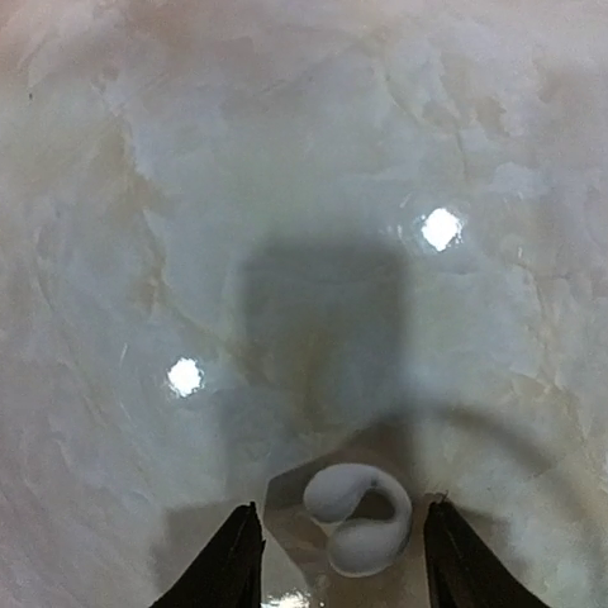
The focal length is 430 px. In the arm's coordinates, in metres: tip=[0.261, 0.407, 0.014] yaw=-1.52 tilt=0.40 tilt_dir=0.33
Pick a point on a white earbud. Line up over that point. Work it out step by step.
White earbud: pixel (365, 545)
Going straight down, the gripper lands at: (342, 525)
Error right in the picture ≈ 0.005 m
Error up in the picture ≈ -0.002 m
Picture right, in the arm's axes = (cos(yaw), sin(yaw)) = (cos(-1.52), sin(-1.52)) = (0.051, -0.999)
Picture up, in the arm's axes = (-sin(yaw), cos(yaw)) = (0.999, 0.051)
Move = error right × picture right + error up × picture up = 0.005 × (0.051, -0.999) + (-0.002) × (0.999, 0.051) = (-0.002, -0.005) m
New position = tip + move = (0.261, 0.407) + (-0.002, -0.005) = (0.259, 0.402) m
Length of the move = √((-0.002)² + (-0.005)²) = 0.005 m
Lined up before moving (within 0.02 m)? 0.005 < 0.02, so yes
